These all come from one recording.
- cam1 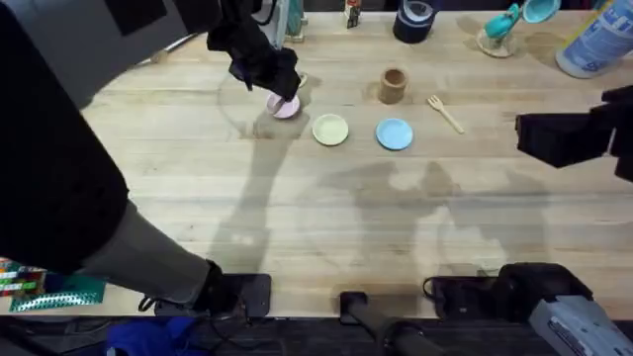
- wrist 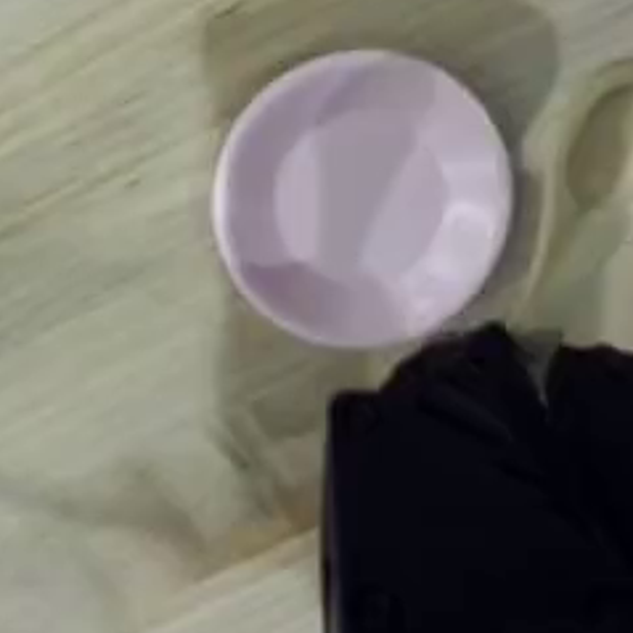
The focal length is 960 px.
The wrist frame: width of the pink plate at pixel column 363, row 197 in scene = 8.0 cm.
